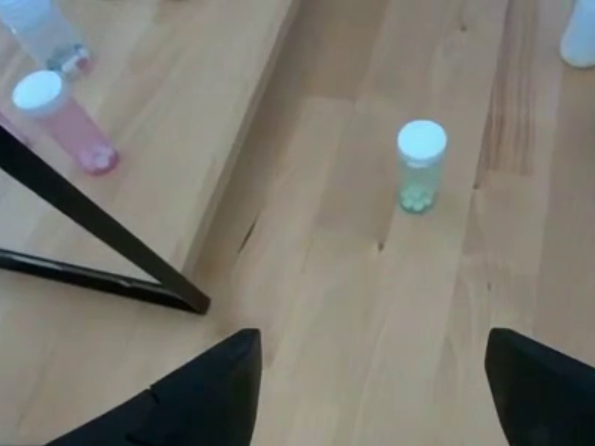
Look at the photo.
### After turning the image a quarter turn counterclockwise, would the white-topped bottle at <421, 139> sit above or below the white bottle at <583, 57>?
Below

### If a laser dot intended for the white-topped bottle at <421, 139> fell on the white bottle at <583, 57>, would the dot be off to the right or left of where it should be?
Right

